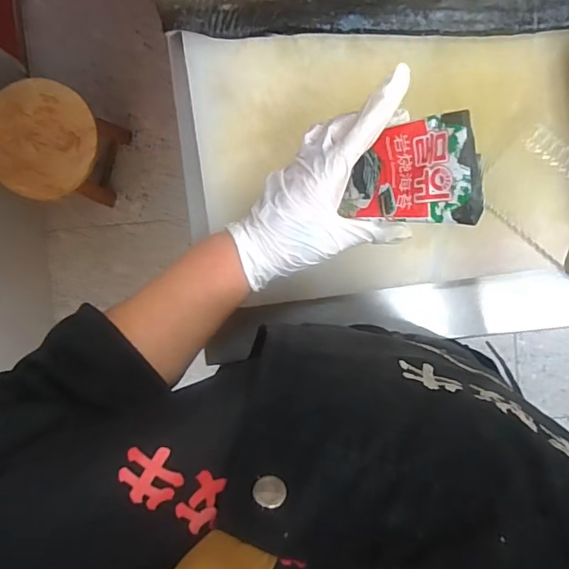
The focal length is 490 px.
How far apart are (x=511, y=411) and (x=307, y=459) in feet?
0.410

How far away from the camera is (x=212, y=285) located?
36.4 cm

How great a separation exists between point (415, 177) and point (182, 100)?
24.9 cm

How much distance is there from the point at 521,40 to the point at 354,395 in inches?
15.45

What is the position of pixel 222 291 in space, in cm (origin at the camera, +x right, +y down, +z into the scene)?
(-4.6, 0.5, 36.5)

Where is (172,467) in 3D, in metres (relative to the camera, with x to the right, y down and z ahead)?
(-0.046, 0.075, 0.202)

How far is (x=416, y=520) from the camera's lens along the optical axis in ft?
0.614

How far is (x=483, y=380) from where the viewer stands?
0.980ft

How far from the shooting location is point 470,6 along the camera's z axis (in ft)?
1.428

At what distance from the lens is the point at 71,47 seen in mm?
1205

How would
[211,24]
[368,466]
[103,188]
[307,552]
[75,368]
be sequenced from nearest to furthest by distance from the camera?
[307,552] → [368,466] → [75,368] → [211,24] → [103,188]

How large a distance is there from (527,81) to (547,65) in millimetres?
23

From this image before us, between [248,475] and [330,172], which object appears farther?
[330,172]

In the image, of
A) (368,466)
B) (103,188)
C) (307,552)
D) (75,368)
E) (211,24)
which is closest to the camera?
(307,552)

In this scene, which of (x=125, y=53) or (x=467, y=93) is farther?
(x=125, y=53)

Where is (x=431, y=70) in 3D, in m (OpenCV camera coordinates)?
(0.136, -0.199, 0.455)

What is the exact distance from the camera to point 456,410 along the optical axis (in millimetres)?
244

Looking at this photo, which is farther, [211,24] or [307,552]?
[211,24]

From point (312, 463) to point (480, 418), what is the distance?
9.3cm

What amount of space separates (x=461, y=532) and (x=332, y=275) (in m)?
0.303

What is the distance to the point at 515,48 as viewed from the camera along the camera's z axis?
44.8cm

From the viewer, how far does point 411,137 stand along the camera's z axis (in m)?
0.340

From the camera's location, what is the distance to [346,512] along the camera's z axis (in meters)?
0.188
